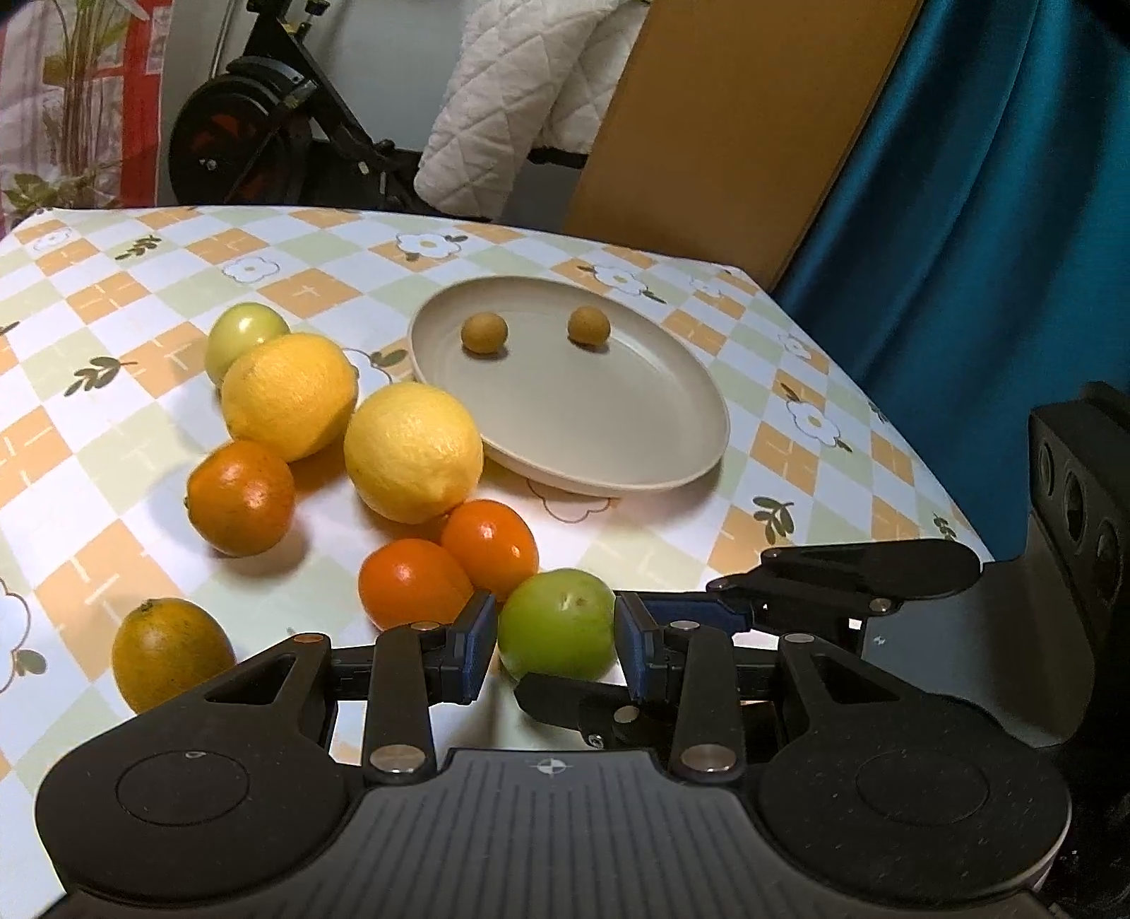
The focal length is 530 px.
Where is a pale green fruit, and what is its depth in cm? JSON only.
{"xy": [245, 326], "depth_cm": 21.3}
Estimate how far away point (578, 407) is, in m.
0.306
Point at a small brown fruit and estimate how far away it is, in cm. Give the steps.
Location: (590, 326)
Edge pixels: (568, 321), (610, 331)
Size in the image = √((610 − 568)² + (331 − 321)²) = 43 px
Real size ≈ 2.9 cm
Depth = focal length × real size ÷ size in the image = 530 × 2.9 ÷ 43 = 35.7 cm
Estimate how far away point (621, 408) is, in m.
0.318
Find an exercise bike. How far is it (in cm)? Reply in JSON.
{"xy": [241, 145], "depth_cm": 86.3}
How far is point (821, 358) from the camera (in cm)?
51.6
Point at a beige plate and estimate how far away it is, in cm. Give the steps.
Location: (633, 416)
Edge pixels: (410, 328), (725, 447)
Size in the image = √((725 − 410)² + (447 − 328)²) = 337 px
Real size ≈ 18.8 cm
Depth = focal length × real size ÷ size in the image = 530 × 18.8 ÷ 337 = 29.6 cm
